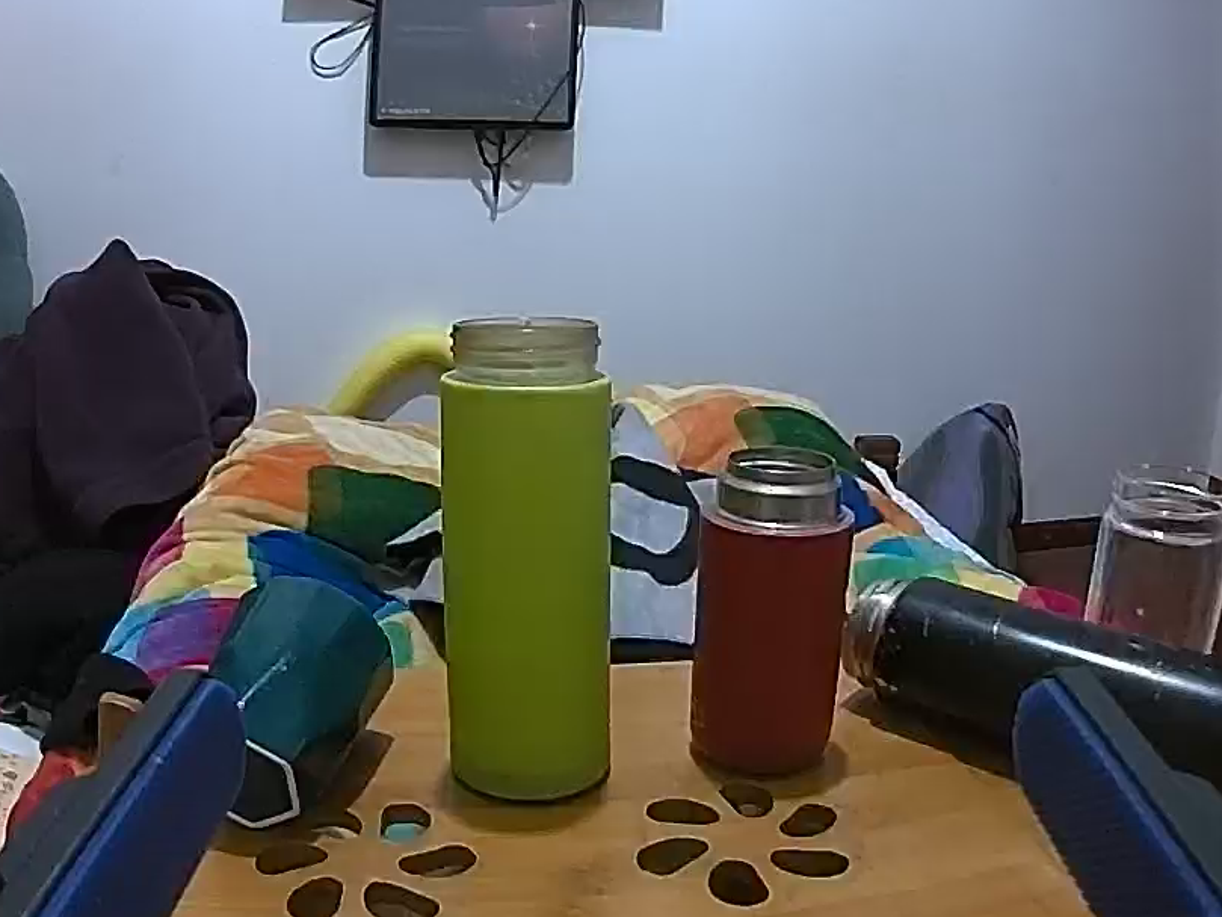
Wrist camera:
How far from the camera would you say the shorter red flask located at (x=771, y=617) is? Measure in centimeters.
34.2 cm

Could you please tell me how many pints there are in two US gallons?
There are 16 US pints in two US gallons.

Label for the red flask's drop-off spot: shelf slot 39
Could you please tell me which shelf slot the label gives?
The label gives shelf slot 39.

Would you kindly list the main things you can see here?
I can see a number of bottles and flasks, a dark green faceted object, a wooden surface, colourful fabric, dark cloth and a wall-mounted screen.

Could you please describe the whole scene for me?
Several bottles and flasks are on or around a light wooden surface with flower-shaped cut-outs, and two blue gripper jaws reach in from the sides. Behind them are a multicoloured patterned fabric and a heap of dark cloth. A dark screen with dangling cables hangs on the pale wall.

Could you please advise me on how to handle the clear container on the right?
Gently, keeping it upright.

